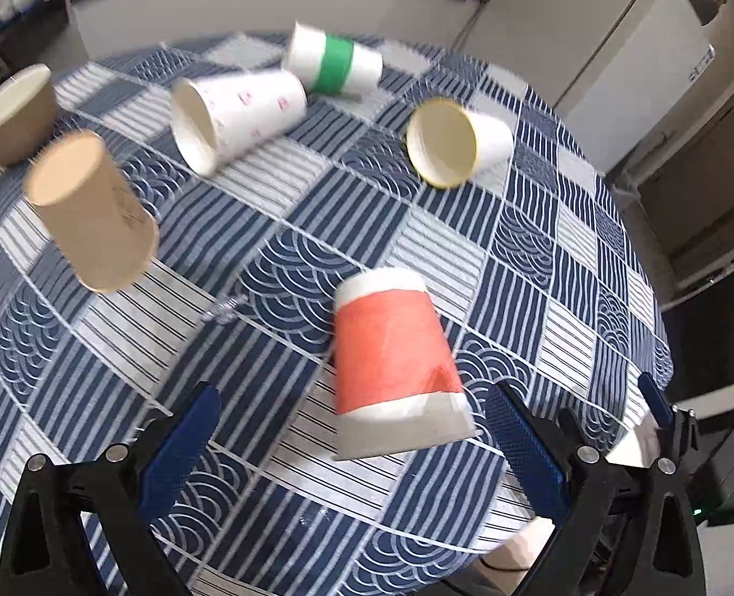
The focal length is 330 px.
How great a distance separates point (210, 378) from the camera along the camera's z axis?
170 millimetres

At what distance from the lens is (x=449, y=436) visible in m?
0.125

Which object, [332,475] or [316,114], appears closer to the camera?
[332,475]

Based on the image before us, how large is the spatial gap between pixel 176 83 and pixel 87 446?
0.339 m

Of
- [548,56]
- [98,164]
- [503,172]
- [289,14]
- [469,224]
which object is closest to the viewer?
[98,164]

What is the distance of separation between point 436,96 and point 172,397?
41.3 centimetres

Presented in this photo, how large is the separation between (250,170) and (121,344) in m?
0.159

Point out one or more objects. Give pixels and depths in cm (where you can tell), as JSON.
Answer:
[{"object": "blue patterned tablecloth", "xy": [266, 243], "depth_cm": 21.2}, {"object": "green-banded cup", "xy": [332, 65], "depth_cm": 24.4}, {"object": "brown paper cup", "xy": [92, 211], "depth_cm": 11.8}, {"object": "yellow-rimmed cup", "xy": [458, 141], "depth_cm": 24.1}, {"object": "brown mug", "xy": [17, 115]}]

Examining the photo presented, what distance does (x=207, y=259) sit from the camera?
0.196 m

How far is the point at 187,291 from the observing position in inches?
7.27

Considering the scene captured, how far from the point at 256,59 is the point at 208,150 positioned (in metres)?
0.182

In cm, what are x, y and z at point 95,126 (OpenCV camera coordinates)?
(-25.7, -16.4, 20.2)

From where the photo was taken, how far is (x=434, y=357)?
0.146 meters

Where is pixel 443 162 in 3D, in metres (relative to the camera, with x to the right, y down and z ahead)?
(0.068, -0.118, 0.265)

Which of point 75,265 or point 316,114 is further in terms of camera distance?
point 316,114

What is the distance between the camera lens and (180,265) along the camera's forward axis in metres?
0.189

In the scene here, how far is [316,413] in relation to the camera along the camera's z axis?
18.2 centimetres

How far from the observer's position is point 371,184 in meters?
0.258
